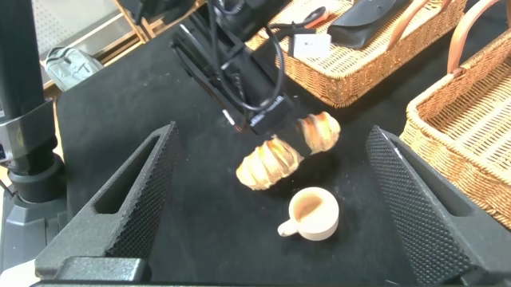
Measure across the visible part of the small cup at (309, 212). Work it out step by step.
Physical span ≈ 5.5 cm
Endpoints: (289, 210), (338, 217)
Span in pixels = √((338 − 289)² + (217 − 210)²) = 49 px
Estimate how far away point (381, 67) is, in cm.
39.9
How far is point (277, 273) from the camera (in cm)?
30.3
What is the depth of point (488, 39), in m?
0.413
